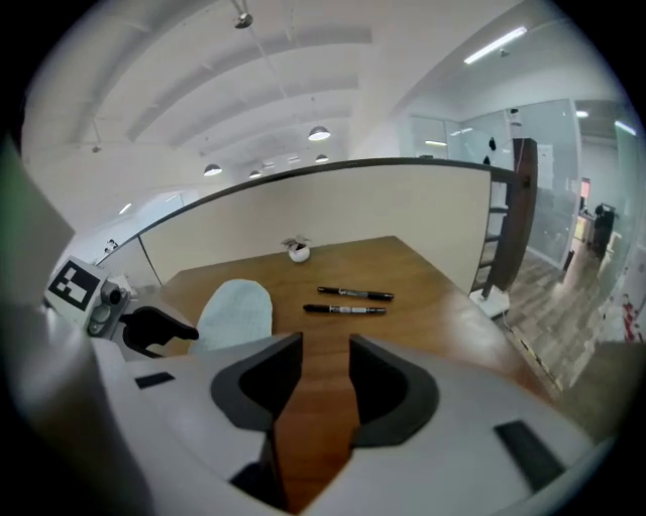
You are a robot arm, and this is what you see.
> Depth of pixel (300, 122) from the viewer? Roughly is fine. Don't use digits.
three hundred forty-four centimetres
> How far into the scene is the pouch near (237, 309), counting from the camera? Roughly is fine. Don't use digits.
twenty-three centimetres
> How far is the pens near (355, 293) from me, looking through this camera? Roughly is fine. Don't use digits.
twenty-eight centimetres
> Which has more distance from the camera: pixel (421, 294) or pixel (216, 210)?
pixel (216, 210)
